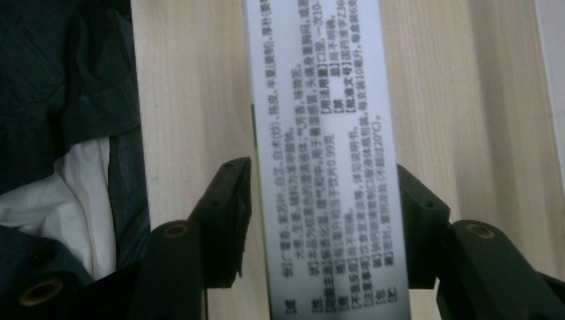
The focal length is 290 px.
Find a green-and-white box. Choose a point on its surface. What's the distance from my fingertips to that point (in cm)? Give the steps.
Where the fingertips would meet: at (304, 176), depth ≈ 11.2 cm
Green-and-white box: at (323, 160), depth ≈ 4.8 cm
Forward = object depth - fingertip depth = 4.8 - 11.2 = -6.4 cm
Right of the fingertips ≈ -0.2 cm
Down from the fingertips ≈ -0.6 cm
Total distance = √(forward² + right² + down²) = √((-6.4)² + (-0.2)² + (-0.6)²) = 6.4 cm
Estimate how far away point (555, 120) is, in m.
0.154
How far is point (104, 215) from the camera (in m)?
0.227
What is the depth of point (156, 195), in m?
0.149
